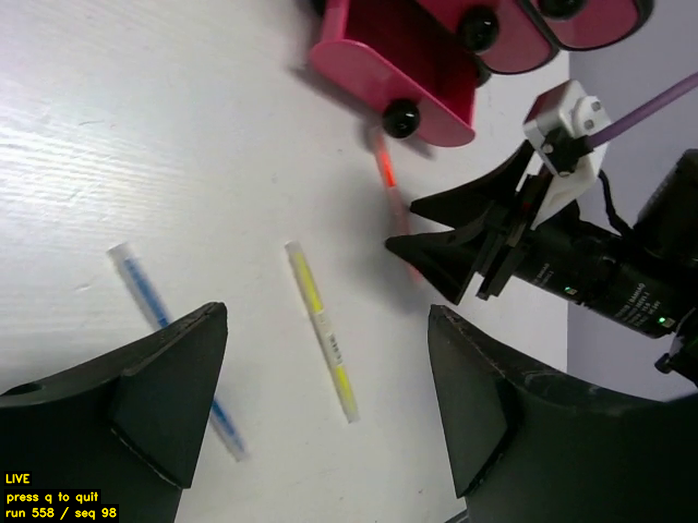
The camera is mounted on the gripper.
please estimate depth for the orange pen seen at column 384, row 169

Roughly 371 mm.

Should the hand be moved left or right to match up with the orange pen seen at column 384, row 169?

Right.

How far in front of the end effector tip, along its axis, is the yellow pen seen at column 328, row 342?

76 mm.

